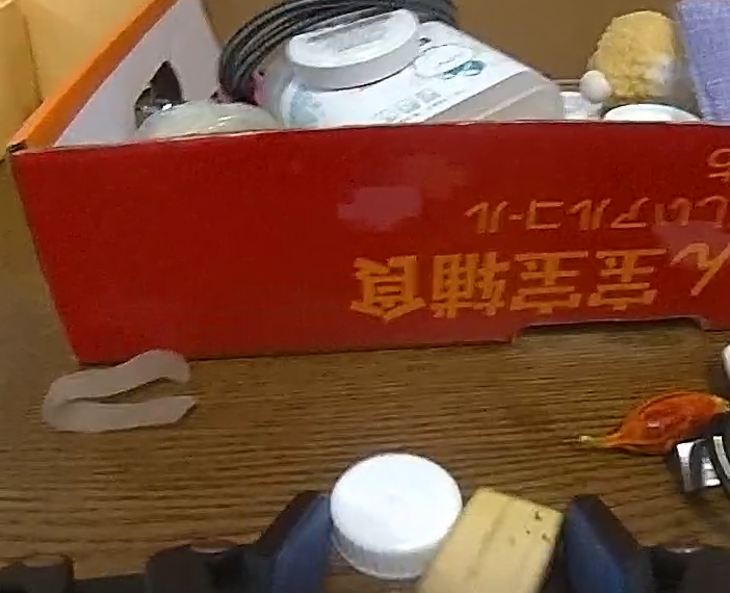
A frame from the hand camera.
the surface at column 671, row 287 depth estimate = 209mm
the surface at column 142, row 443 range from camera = 199mm
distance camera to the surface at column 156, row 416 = 204mm
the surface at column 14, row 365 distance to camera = 229mm
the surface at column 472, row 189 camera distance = 190mm
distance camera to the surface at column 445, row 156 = 184mm
